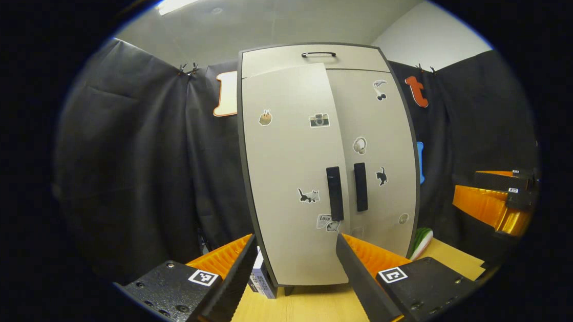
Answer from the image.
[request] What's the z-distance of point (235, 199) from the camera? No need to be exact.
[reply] 0.80 metres.
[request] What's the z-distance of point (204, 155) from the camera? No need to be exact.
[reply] 0.79 metres.
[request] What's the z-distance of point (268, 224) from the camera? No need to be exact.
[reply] 0.41 metres.
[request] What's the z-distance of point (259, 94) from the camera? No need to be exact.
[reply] 0.41 metres.
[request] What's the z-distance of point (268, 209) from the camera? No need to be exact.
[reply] 0.41 metres.
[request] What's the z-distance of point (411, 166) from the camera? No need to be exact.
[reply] 0.38 metres.
